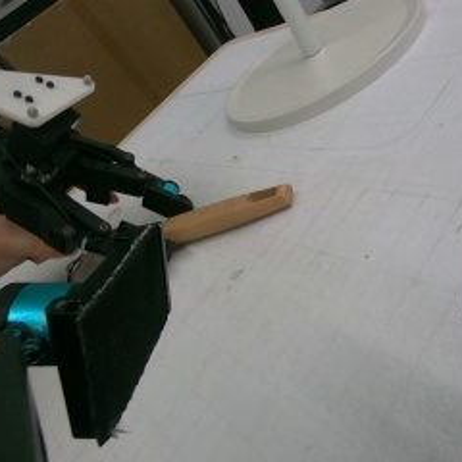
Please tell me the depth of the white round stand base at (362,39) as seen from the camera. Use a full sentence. The range from the camera to the white round stand base at (362,39) is 36.4 cm.
